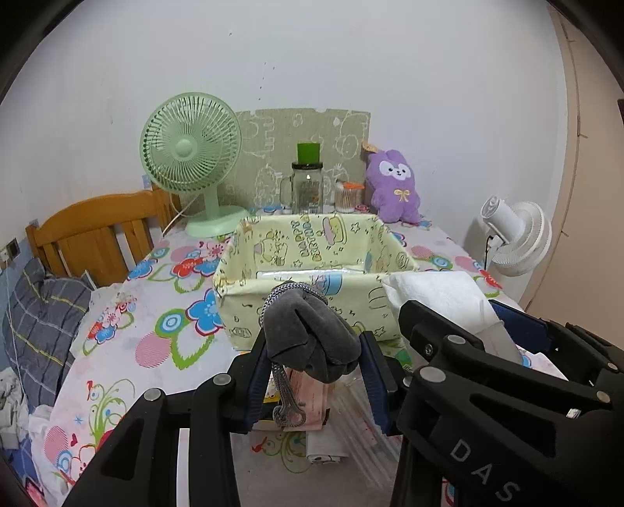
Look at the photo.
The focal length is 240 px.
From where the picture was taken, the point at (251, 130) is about 54.4 cm away.
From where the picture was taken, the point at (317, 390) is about 19.4 cm away.
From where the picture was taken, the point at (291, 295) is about 10.2 cm away.
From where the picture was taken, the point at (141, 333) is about 25.8 cm away.
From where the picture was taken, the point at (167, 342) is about 25.2 cm away.
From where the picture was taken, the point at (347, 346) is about 10.1 cm away.
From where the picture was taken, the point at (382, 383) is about 7.1 cm away.
